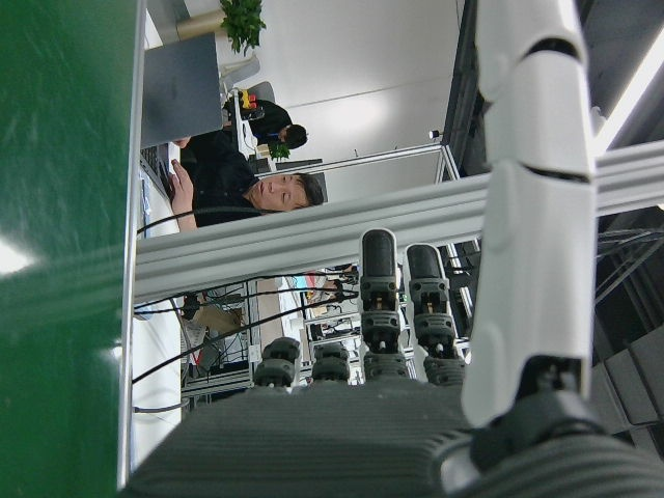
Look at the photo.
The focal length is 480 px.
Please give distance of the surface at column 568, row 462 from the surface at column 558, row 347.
2.2cm
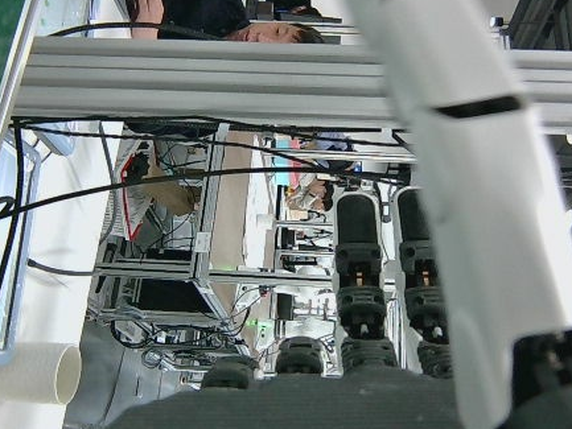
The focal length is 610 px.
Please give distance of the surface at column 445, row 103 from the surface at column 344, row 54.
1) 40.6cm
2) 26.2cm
1
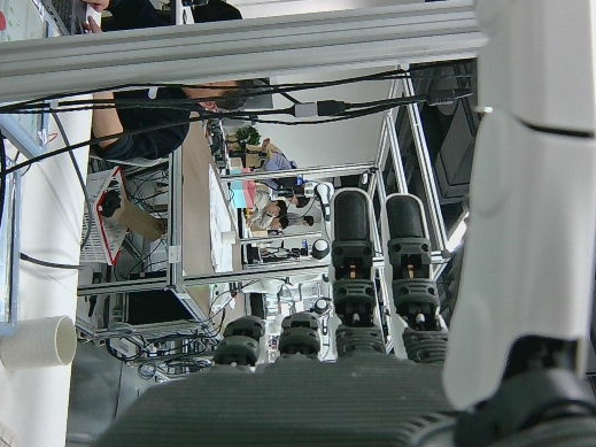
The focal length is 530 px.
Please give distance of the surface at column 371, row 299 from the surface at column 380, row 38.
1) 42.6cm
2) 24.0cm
1
